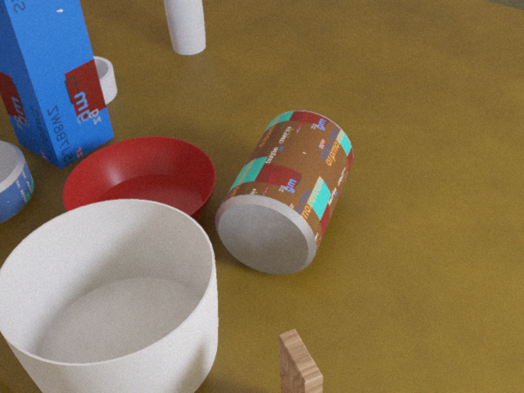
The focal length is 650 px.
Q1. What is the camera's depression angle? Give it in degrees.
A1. 42°

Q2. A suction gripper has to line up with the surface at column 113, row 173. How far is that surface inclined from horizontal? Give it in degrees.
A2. 63°

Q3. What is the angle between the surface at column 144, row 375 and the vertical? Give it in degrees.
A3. 3°

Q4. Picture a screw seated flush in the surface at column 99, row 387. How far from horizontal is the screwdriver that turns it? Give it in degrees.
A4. 4°

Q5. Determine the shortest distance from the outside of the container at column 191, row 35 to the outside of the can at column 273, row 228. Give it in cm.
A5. 22.6 centimeters

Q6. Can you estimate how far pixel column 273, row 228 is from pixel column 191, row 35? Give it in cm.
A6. 34.0 centimeters

